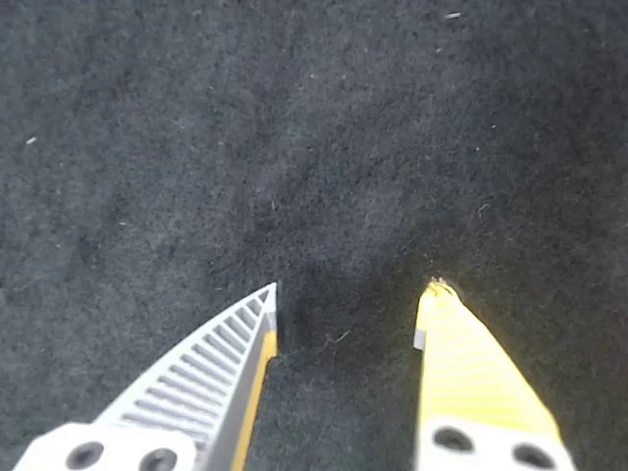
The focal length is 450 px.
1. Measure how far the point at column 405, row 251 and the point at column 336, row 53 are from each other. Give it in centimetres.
6.0 cm
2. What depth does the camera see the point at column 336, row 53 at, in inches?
4.9 in
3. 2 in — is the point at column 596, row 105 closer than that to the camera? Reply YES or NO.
NO
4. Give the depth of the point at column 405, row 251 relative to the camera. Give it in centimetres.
13.1 cm
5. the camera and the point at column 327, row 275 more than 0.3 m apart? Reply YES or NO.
NO
